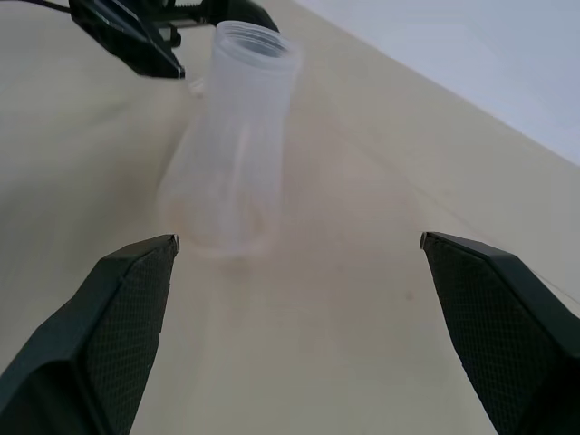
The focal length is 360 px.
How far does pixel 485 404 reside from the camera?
7.3 centimetres

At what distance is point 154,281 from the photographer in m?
0.084

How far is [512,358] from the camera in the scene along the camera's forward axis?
64mm

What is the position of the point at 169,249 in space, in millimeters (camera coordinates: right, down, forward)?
(-31, 9, 95)

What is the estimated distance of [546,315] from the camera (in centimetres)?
6.0

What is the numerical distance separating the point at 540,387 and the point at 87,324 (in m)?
0.076

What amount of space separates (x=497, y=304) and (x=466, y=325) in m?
0.014

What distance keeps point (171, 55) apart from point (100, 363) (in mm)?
144

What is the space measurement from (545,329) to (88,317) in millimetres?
76

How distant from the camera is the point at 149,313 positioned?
80mm

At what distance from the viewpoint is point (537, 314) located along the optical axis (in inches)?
2.36

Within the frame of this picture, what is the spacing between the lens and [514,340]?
0.064 metres

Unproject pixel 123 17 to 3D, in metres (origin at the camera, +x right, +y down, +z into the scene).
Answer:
(-0.072, -0.089, 0.158)

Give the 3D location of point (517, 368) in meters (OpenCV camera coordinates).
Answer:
(0.042, 0.027, 0.063)

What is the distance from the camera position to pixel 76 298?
0.063 m

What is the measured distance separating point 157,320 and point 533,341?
0.256 feet

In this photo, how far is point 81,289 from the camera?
0.065m
